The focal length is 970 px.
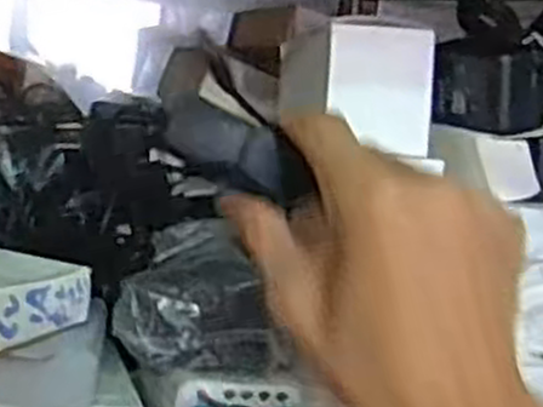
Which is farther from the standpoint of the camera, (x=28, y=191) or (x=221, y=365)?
(x=28, y=191)

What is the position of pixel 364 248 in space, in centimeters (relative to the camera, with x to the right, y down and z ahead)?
(3.3, 1.7, 36.2)

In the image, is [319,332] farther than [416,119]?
No

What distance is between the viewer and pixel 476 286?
36.5 centimetres

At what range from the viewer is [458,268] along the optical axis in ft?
1.192

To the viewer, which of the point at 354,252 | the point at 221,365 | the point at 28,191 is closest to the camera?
the point at 354,252

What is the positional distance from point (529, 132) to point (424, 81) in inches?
2.43

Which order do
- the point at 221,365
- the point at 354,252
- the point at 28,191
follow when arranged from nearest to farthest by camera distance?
the point at 354,252, the point at 221,365, the point at 28,191

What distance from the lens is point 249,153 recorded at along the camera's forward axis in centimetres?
41.6

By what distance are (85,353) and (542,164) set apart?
265 millimetres

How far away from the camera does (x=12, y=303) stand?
1.386ft

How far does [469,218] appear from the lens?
369mm

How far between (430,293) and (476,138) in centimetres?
19.0

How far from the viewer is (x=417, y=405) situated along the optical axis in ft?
1.157

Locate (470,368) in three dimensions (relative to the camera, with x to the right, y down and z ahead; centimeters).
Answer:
(7.0, 5.9, 35.9)

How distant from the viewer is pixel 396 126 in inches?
21.26

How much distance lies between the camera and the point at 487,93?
534 millimetres

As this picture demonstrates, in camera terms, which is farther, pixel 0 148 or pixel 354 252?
pixel 0 148

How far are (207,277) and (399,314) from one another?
18.1 centimetres

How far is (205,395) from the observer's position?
0.512m

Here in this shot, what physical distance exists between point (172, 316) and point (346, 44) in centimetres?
17.3

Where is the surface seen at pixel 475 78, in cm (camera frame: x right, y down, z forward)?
(10.7, -6.7, 53.5)

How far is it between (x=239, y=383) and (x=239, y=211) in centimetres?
13.7
